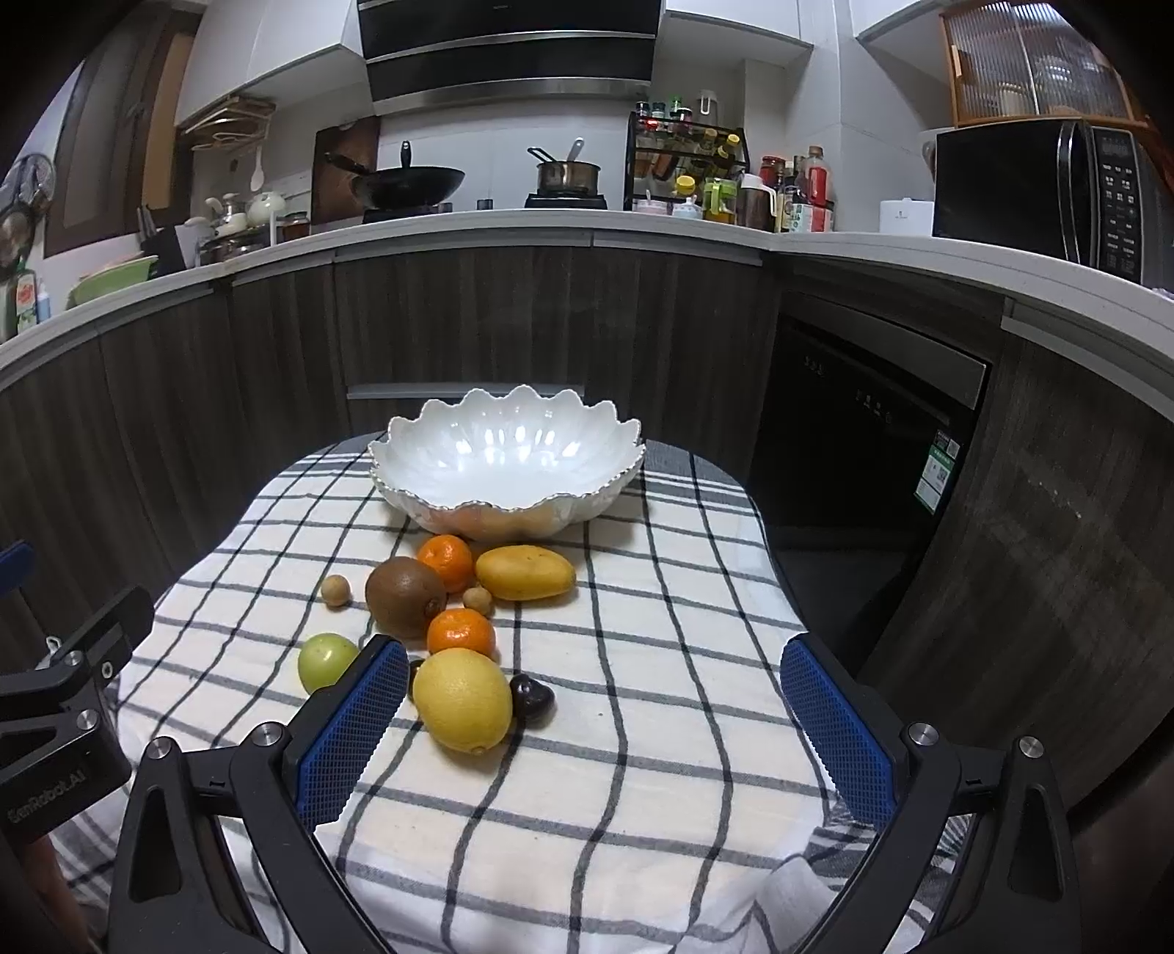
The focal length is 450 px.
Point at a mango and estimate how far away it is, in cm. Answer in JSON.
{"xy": [526, 572], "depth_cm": 33.4}
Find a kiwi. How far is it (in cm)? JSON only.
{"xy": [404, 597], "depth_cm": 28.3}
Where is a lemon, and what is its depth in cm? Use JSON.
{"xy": [462, 698], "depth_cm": 21.1}
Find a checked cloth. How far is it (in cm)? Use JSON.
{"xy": [660, 602], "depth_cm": 35.2}
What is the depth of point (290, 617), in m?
0.30
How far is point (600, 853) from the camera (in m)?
0.18
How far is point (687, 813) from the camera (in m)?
0.20
